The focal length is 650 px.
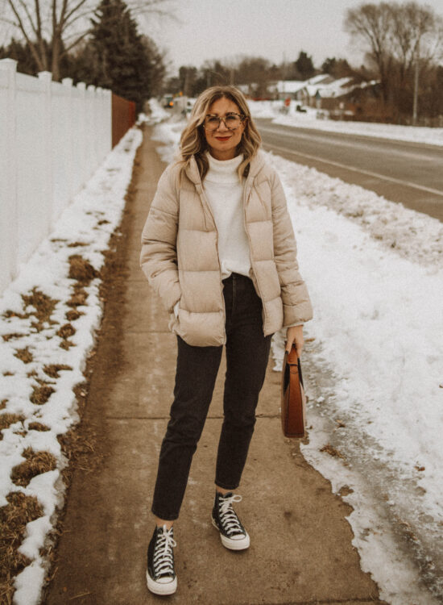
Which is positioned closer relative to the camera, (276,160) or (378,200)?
(378,200)

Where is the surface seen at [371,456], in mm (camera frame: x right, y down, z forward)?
(784, 805, 3377)

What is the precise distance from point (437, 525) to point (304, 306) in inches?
45.9

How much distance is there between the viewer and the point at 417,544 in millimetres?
2738

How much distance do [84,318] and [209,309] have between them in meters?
3.16

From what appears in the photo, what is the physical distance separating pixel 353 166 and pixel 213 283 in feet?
45.2

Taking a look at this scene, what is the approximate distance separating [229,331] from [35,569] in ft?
3.87

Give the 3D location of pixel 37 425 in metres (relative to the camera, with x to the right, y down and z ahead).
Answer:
(-0.99, 0.66, 3.50)

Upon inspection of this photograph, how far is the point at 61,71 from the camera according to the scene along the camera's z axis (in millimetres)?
45344

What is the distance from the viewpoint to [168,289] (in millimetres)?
2400

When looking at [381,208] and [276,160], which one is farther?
[276,160]

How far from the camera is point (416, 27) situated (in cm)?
7512

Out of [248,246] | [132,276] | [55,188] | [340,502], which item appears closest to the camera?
[248,246]

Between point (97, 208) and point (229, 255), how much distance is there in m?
8.08

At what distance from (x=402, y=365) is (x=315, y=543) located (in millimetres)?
1562

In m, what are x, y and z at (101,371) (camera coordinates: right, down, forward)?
(-0.84, 0.48, 4.54)

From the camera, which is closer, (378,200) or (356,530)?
(356,530)

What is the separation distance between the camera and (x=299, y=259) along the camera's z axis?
6.71 meters

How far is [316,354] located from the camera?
4.68 meters

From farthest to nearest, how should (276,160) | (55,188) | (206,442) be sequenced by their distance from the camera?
(276,160)
(55,188)
(206,442)

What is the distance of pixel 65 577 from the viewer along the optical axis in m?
2.54

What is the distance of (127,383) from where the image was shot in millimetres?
4371

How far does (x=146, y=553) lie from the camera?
8.89ft
